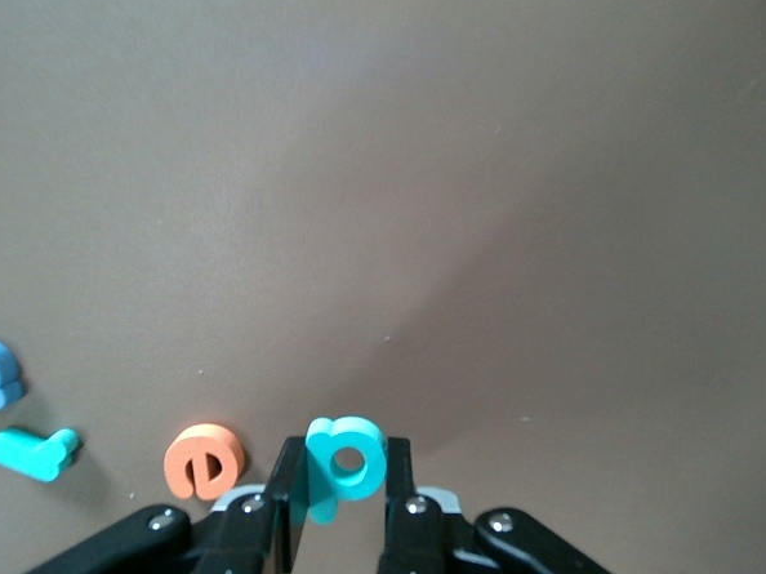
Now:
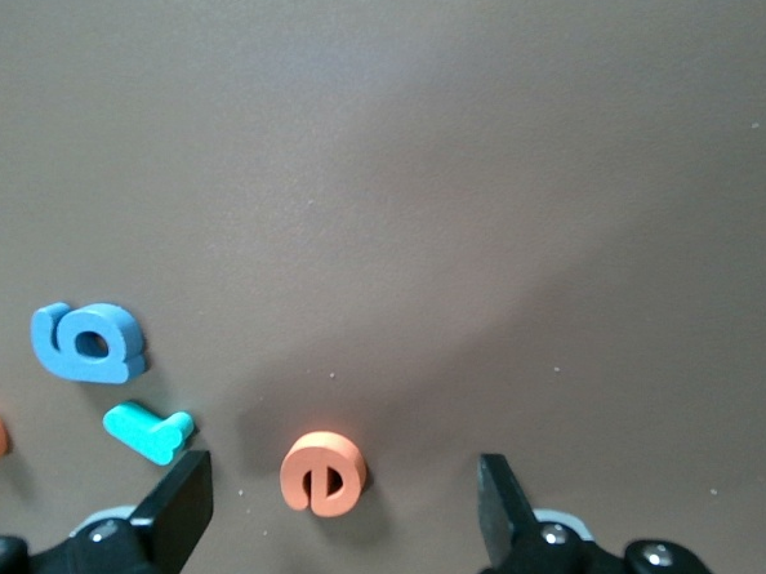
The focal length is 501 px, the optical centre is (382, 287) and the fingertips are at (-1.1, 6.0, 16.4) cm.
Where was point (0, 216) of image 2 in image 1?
out of view
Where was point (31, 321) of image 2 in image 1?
out of view
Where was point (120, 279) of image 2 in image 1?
out of view
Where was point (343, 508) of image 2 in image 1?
[225, 489]
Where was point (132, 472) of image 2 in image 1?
[18, 493]
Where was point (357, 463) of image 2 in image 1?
[232, 446]
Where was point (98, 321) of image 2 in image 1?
out of view
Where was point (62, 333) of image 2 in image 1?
out of view
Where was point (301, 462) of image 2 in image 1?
[181, 453]
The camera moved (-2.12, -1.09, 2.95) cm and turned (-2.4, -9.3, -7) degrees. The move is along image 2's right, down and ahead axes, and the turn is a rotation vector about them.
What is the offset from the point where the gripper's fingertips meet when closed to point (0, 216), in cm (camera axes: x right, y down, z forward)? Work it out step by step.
Match in image 1: out of view, so can't triangulate
Estimated depth ≈ 15.6 cm
Right of the camera ≈ -12.1 cm
Down from the camera ≈ -2.2 cm
Offset = (right, down, depth) − fingertips = (-12.1, -2.2, 15.6) − (-1.1, 6.0, 16.4) = (-11.0, -8.2, -0.8) cm
Between the fingers? no
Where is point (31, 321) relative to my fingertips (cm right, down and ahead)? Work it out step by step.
Match in image 1: out of view, so can't triangulate
Estimated depth ≈ 15.4 cm
Right of the camera = (x − centre x) × depth / focal length = (31 − 382) × 15.4 / 501 = -10.8 cm
Down from the camera = (y − centre y) × depth / focal length = (321 − 287) × 15.4 / 501 = 1.0 cm
Offset = (right, down, depth) − fingertips = (-10.8, 1.0, 15.4) − (-1.1, 6.0, 16.4) = (-9.7, -5.0, -1.0) cm
Between the fingers? no
